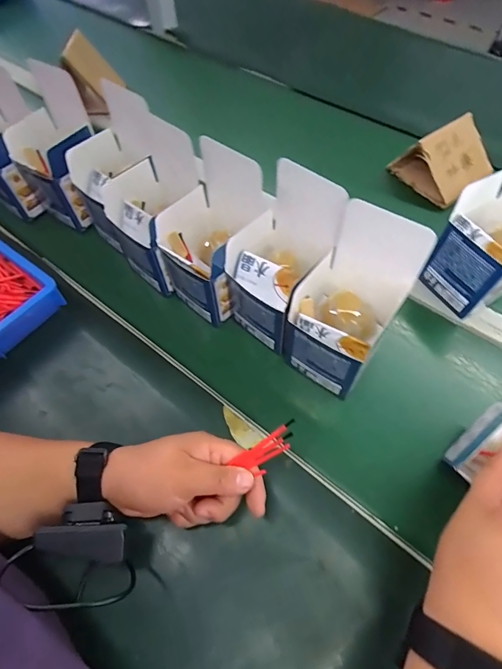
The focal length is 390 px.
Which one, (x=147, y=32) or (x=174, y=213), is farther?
(x=147, y=32)

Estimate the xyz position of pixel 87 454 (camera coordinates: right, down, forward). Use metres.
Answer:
(-0.138, 0.101, 0.328)

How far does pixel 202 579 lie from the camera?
0.358 metres

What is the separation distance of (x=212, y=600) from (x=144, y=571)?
6.7cm

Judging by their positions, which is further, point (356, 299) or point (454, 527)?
point (356, 299)

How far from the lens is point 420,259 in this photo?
0.333 metres

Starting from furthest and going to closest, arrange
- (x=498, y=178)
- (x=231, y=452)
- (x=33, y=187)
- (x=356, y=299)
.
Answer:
(x=33, y=187) > (x=498, y=178) > (x=356, y=299) > (x=231, y=452)

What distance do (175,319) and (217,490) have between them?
0.240 meters

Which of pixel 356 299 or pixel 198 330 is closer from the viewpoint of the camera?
pixel 356 299

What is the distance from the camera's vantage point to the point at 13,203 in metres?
0.561

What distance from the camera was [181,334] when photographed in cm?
49.2

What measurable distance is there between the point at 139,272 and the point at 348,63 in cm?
73.0

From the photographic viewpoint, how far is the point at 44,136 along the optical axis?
535 mm

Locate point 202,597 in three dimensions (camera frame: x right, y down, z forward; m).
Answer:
(-0.044, 0.237, 0.351)

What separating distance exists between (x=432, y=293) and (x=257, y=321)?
230 millimetres

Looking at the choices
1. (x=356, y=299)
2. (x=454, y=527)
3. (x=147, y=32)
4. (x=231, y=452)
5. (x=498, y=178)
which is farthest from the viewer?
(x=147, y=32)

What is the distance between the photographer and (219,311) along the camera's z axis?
0.460 m

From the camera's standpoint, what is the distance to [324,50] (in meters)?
0.925

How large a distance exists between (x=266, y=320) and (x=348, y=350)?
0.098 m

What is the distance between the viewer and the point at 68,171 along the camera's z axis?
483 mm

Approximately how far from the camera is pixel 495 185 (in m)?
0.437

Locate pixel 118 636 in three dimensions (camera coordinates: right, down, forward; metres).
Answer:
(-0.113, 0.257, 0.332)

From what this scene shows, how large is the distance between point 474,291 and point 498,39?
181.1 centimetres
